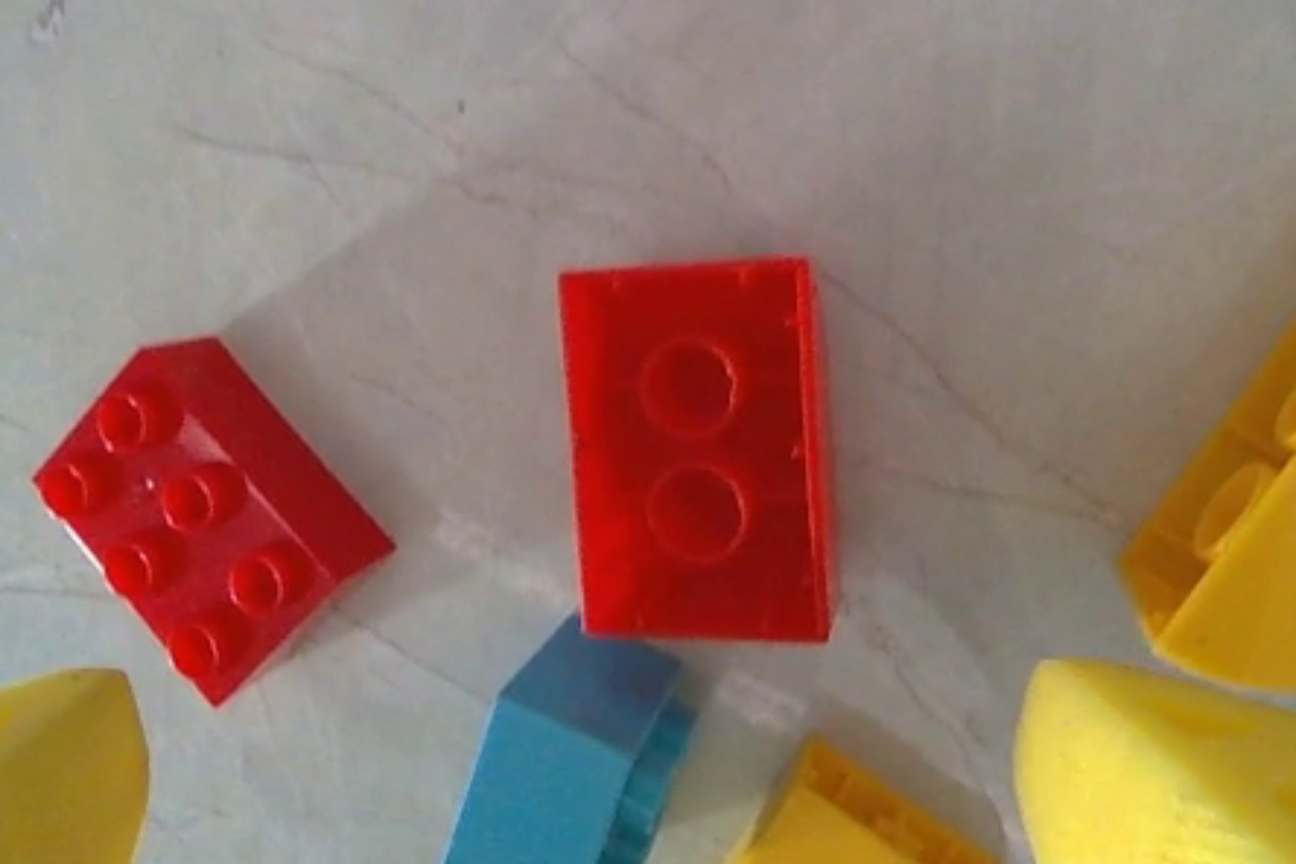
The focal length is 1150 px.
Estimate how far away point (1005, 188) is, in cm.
15.2
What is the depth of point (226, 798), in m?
0.198
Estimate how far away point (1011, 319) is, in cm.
15.2
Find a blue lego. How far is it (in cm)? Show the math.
Position in the image: (588, 728)
Edge pixels: (478, 759), (656, 823)
Apparent size = sqrt((656 - 478)^2 + (823 - 759)^2) = 189 px
True size ≈ 2.5 cm
Depth = focal length * true size / apparent size = 1150 * 2.5 / 189 = 15.2 cm
